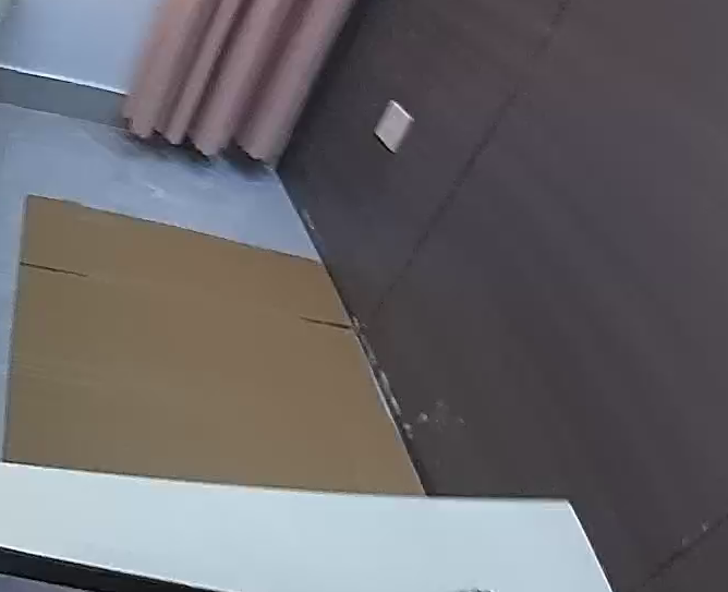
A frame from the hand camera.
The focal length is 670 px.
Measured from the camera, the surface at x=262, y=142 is 174 centimeters away.
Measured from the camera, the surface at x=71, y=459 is 80 centimeters away.
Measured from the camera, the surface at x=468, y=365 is 114 centimeters away.
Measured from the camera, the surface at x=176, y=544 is 28 centimeters away.
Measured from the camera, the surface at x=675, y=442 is 79 centimeters away.
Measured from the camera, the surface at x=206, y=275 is 131 centimeters away.
